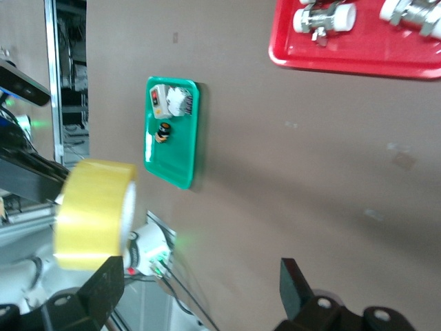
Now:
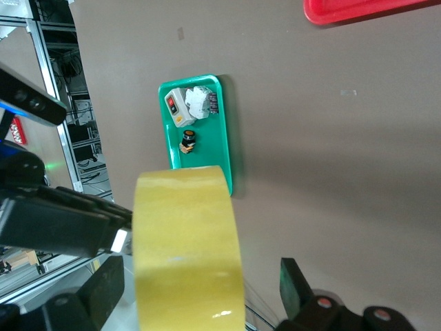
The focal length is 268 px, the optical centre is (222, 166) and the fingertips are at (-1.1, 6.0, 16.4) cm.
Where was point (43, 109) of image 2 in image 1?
[33, 95]
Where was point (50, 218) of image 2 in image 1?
[21, 172]
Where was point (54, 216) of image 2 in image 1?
[23, 173]
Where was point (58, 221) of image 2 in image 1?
[25, 176]
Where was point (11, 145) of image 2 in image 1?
[4, 117]
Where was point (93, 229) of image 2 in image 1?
[46, 186]
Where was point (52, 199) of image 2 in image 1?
[25, 161]
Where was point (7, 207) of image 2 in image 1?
out of view
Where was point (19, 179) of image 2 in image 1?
[5, 141]
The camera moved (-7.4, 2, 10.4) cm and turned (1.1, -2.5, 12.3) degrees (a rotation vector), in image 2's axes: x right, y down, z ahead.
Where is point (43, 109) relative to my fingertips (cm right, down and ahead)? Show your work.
Same point in image 1: (33, 95)
Lens distortion: small
Without the rotation = (33, 95) rotated by (-1.1, 2.5, -12.3) degrees = (41, 142)
Disparity in y = 142 - 109 = 33 px
Pixels from centre = 142 - 166 = -24 px
Depth = (focal length * move down - pixels from centre * move ahead) / disparity = (268 * 2 - (-24) * 10.4) / 33 = (536 - (-249.6)) / 33 = 785.6 / 33 = 23.8 cm
Right of the camera ≈ -16.1 cm
Down from the camera ≈ -5.2 cm
From the fingertips = (right, down, depth) - fingertips = (-16.1, -5.2, 23.8) - (-1.1, 6.0, 16.4) = (-15.0, -11.2, 7.4) cm
Between the fingers? no
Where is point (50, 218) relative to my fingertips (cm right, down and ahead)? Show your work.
Same point in image 1: (21, 172)
Lens distortion: small
Without the rotation = (21, 172) rotated by (-1.1, 2.5, -12.3) degrees = (44, 217)
Disparity in x = 44 - 50 = -6 px, too small to triangulate
Depth ≈ 16.2 cm
Right of the camera = (x - centre x) * depth / focal length = (50 - 222) * 16.2 / 268 = -10.4 cm
Down from the camera = (y - centre y) * depth / focal length = (218 - 166) * 16.2 / 268 = 3.1 cm
From the fingertips = (right, down, depth) - fingertips = (-10.4, 3.1, 16.2) - (-1.1, 6.0, 16.4) = (-9.3, -2.9, -0.2) cm
Between the fingers? no
